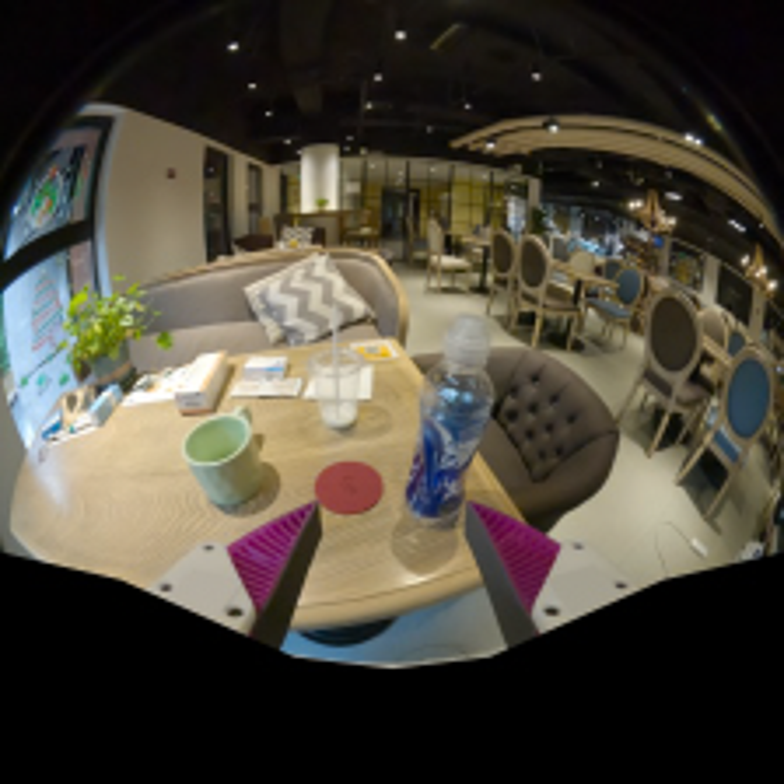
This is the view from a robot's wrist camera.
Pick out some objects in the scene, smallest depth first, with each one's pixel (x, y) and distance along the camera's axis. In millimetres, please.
clear plastic water bottle: [456, 397]; 252 mm
red round coaster: [344, 488]; 385 mm
light green mug: [222, 456]; 393 mm
clear cup with straw: [334, 372]; 428 mm
white tissue box: [201, 383]; 497 mm
dark tufted armchair: [551, 439]; 722 mm
zigzag patterned cushion: [299, 299]; 1285 mm
beige sofa: [204, 309]; 1378 mm
brown upholstered chair: [533, 288]; 2315 mm
blue upholstered chair: [614, 309]; 2602 mm
brown upholstered chair: [502, 250]; 2634 mm
zigzag patterned cushion: [302, 236]; 3502 mm
green potted plant: [537, 225]; 5156 mm

